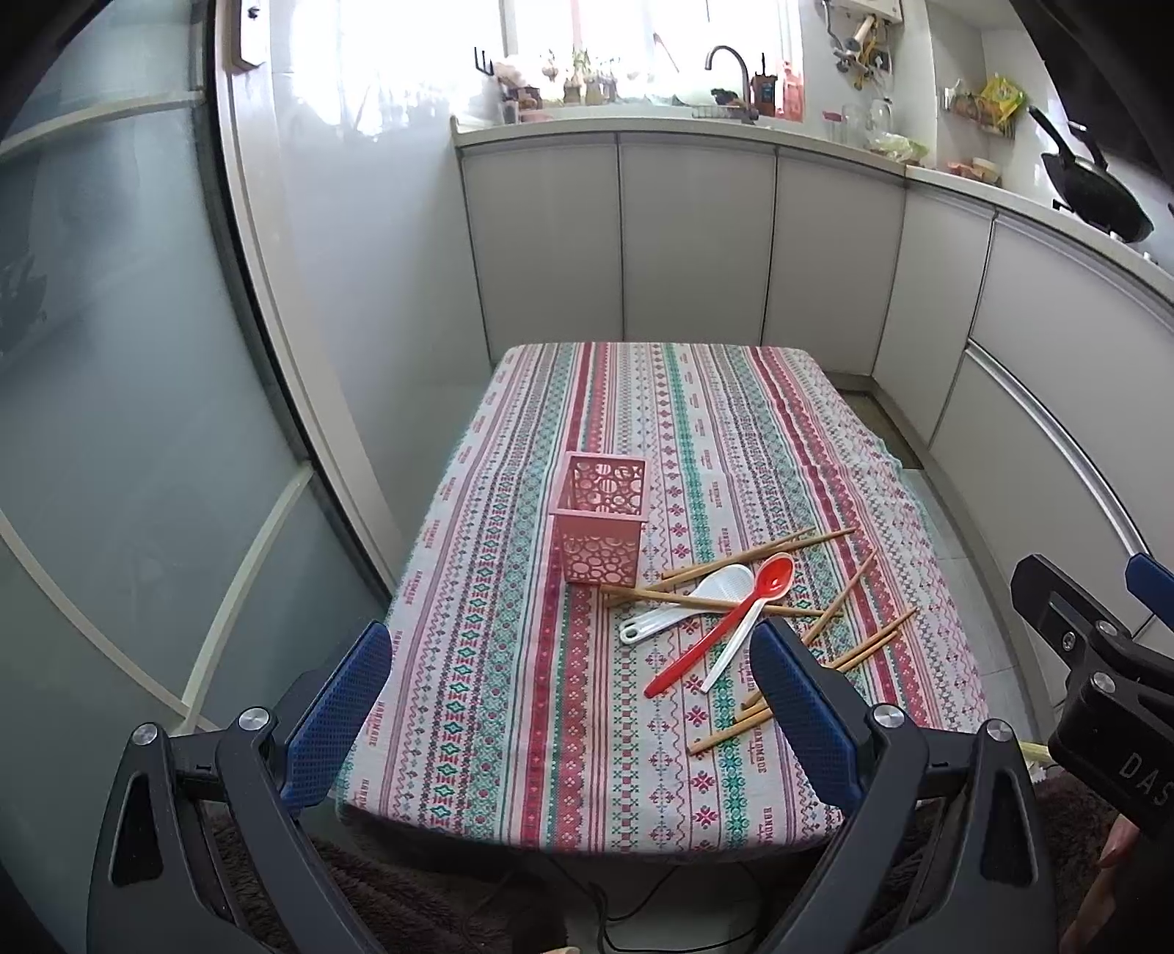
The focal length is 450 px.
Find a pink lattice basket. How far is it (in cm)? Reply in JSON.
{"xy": [596, 541], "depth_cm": 37.8}
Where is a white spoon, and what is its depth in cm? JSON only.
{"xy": [731, 584], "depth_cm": 40.5}
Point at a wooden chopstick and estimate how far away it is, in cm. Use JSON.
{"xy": [613, 591], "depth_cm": 40.1}
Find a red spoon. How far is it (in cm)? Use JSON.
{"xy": [776, 574], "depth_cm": 39.8}
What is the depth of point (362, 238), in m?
0.59
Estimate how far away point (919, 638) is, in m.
0.34
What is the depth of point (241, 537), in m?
0.29
